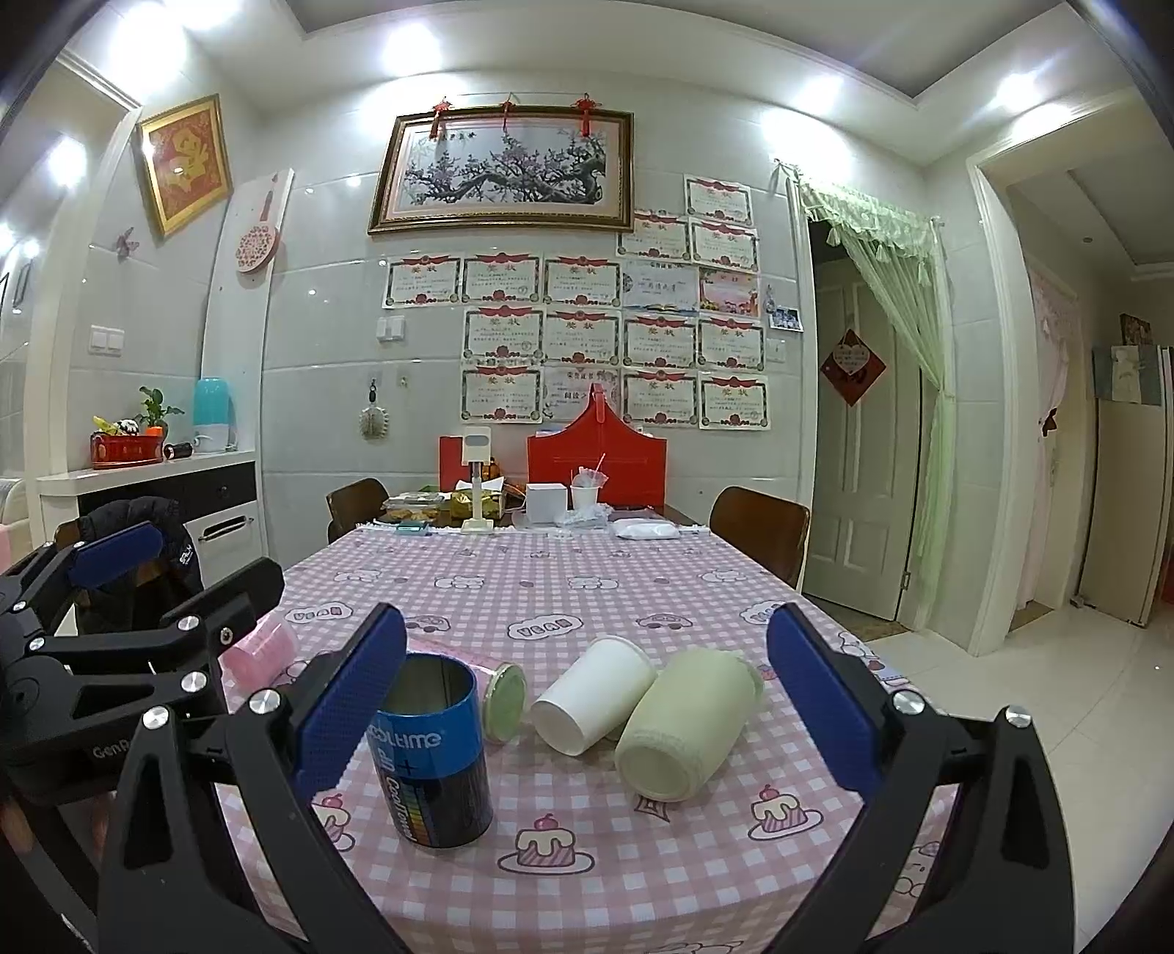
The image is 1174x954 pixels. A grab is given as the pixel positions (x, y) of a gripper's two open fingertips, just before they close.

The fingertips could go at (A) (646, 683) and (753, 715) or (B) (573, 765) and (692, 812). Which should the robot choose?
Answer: A

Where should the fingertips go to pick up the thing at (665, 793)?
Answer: [[635, 696], [751, 727]]

